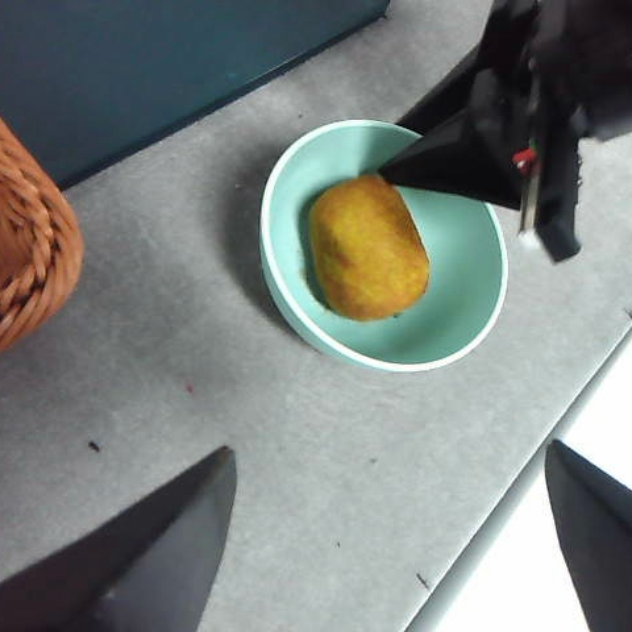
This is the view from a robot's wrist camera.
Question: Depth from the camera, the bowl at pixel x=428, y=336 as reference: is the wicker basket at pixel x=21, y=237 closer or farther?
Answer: closer

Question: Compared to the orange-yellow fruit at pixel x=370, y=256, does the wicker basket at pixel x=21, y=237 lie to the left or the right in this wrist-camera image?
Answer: left

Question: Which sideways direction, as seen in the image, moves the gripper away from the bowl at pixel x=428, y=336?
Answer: left

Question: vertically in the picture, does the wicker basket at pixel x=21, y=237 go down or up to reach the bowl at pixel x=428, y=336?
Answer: down

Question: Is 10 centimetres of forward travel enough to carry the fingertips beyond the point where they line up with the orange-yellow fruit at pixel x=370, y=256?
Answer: no

